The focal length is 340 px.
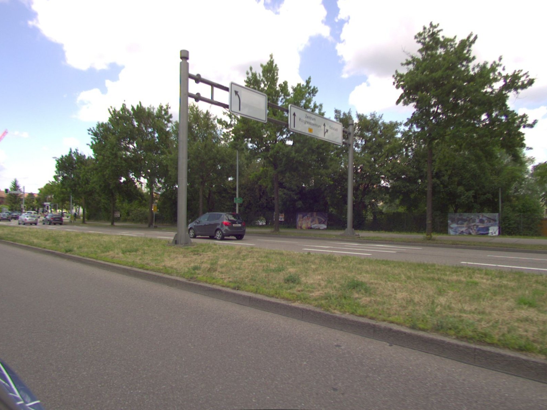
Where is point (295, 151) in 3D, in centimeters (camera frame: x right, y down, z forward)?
(139, -332, 2165)

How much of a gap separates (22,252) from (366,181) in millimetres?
26304

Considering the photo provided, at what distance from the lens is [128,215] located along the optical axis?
53.8 metres

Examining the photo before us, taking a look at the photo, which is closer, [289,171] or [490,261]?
[490,261]

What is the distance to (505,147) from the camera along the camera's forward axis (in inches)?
610

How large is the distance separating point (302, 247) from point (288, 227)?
19.2m

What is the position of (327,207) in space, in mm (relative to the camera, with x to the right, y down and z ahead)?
(5150, 257, 32314)

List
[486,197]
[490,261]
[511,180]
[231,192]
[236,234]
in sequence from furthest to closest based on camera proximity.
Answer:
[231,192]
[511,180]
[486,197]
[236,234]
[490,261]

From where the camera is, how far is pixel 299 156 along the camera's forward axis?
21558 millimetres

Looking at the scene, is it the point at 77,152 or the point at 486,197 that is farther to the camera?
the point at 77,152

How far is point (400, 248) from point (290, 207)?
17.7m

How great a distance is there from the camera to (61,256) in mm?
10828

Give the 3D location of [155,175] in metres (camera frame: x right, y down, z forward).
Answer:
(-12.54, -3.05, 36.15)

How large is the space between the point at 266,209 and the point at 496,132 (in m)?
24.8

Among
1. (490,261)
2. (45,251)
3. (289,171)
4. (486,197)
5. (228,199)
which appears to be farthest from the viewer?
(228,199)

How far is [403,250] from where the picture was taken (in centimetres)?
1439

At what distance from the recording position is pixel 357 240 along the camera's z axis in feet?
63.7

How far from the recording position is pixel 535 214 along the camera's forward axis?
24.8 m

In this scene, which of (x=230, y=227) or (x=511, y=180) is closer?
(x=230, y=227)

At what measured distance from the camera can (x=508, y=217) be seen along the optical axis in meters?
24.7

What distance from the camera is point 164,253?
425 inches

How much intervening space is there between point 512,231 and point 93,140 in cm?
4027

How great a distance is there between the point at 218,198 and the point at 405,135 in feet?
83.1
